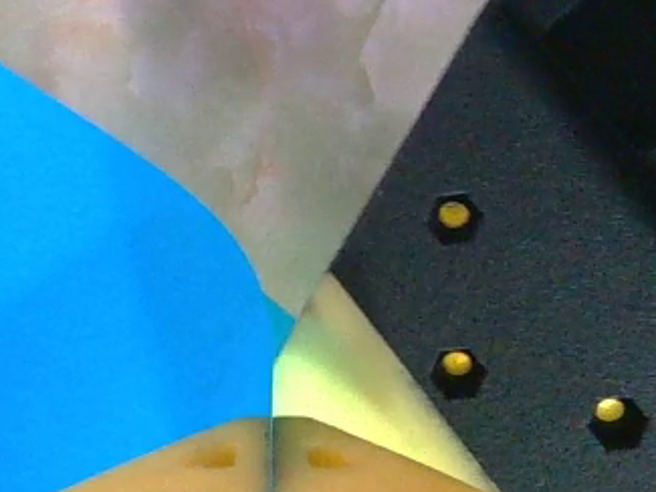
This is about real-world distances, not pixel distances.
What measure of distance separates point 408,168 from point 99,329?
0.220 feet

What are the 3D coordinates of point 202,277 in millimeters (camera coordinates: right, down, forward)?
(-22, 5, 140)

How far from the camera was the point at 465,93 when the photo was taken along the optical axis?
0.285 feet

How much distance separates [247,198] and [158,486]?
8.1 centimetres

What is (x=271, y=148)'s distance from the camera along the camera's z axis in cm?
15.5

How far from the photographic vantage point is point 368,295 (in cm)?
9.5

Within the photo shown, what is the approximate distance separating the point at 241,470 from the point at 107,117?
84mm

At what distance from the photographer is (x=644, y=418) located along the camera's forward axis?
0.09m

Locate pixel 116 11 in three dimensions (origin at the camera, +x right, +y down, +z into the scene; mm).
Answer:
(-41, -46, 147)

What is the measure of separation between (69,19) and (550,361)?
0.10 meters

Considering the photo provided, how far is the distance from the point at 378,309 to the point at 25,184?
0.07 m

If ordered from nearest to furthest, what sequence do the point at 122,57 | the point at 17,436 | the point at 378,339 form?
the point at 378,339
the point at 17,436
the point at 122,57

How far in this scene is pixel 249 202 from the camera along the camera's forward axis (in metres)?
0.15

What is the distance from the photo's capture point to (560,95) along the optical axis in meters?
0.09

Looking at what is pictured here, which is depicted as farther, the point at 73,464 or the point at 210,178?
the point at 210,178

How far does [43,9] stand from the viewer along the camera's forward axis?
14.1 cm

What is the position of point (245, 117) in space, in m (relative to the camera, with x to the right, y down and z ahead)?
(-0.016, -0.025, 0.154)

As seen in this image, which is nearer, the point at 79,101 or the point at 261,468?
the point at 261,468

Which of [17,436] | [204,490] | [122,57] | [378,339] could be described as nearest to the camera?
[204,490]

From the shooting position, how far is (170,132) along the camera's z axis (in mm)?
146

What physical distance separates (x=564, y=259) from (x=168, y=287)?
0.239ft

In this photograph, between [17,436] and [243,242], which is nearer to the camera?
[17,436]

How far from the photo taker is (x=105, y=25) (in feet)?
0.48
